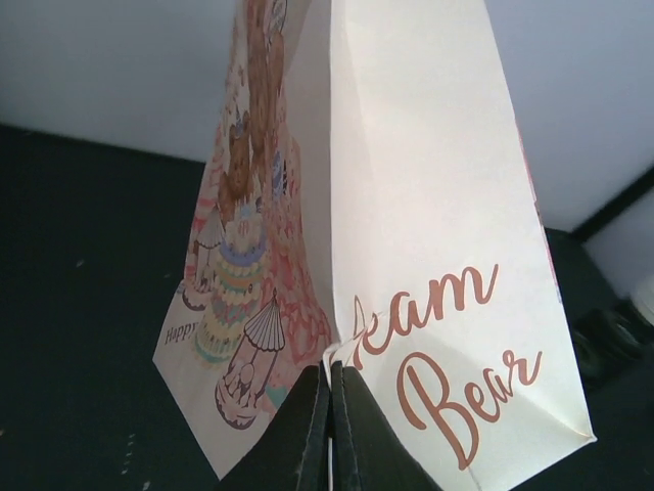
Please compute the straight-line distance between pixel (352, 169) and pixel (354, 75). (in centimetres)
3.1 centimeters

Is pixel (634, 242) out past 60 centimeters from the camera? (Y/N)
Y

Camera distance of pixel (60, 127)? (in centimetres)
51.5 centimeters

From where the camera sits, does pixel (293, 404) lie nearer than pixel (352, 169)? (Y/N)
Y

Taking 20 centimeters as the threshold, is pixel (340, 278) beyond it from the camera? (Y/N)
N

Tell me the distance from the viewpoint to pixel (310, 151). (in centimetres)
11.7 centimeters

